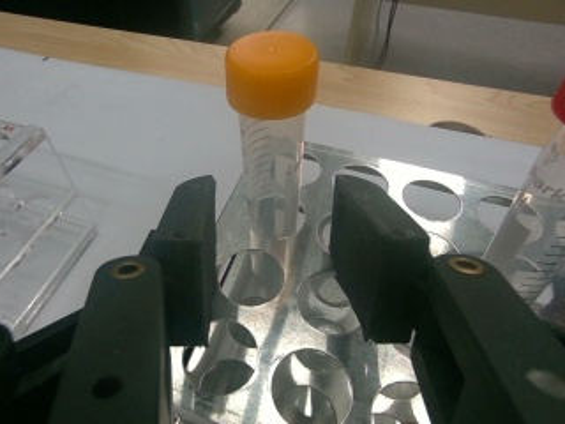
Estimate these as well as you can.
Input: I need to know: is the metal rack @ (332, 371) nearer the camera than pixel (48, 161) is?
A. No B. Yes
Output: B
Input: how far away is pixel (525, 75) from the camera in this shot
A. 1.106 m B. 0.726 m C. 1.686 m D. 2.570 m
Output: C
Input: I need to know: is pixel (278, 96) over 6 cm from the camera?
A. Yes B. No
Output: A
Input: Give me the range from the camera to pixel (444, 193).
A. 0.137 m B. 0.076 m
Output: A
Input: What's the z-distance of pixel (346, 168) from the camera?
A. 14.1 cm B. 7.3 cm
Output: A
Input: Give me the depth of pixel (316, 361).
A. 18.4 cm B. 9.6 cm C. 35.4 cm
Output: B
